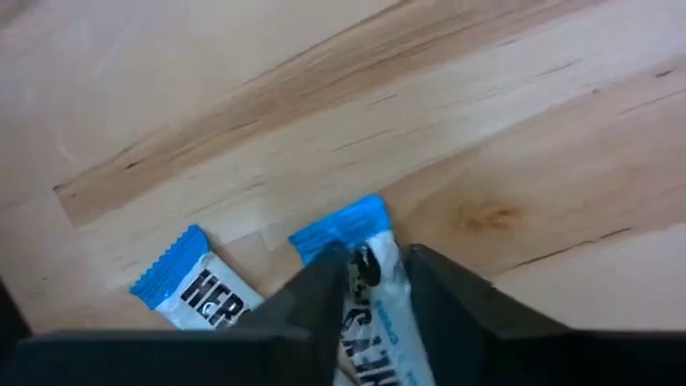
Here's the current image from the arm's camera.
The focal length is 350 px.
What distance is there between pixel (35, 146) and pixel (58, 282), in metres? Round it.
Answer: 0.05 metres
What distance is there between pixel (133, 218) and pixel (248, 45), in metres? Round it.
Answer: 0.07 metres
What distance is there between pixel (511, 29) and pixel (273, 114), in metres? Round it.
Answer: 0.07 metres
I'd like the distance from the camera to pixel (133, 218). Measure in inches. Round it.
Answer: 5 inches
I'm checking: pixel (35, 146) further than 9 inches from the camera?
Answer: no
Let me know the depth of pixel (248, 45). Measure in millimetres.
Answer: 99 millimetres
